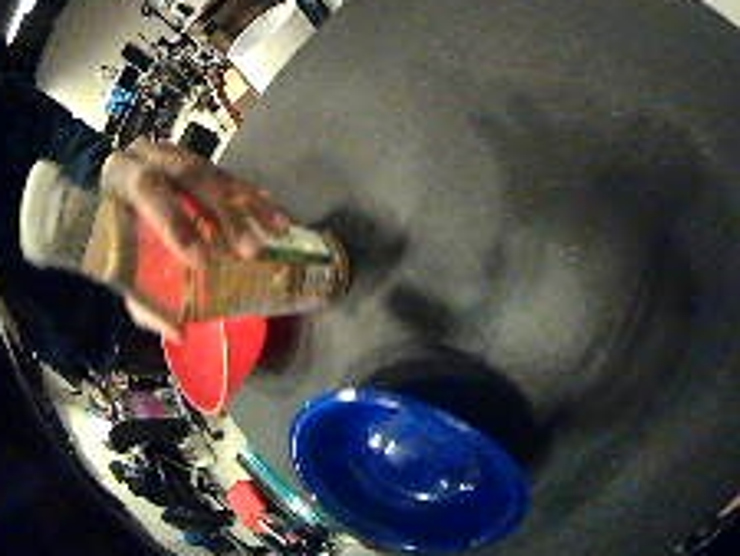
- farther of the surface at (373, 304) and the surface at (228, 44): surface at (228, 44)
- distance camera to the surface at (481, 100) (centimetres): 16.6
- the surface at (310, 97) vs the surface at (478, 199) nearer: surface at (478, 199)
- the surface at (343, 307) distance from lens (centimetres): 22.8
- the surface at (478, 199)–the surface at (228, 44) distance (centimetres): 102.4
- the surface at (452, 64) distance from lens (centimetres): 17.6
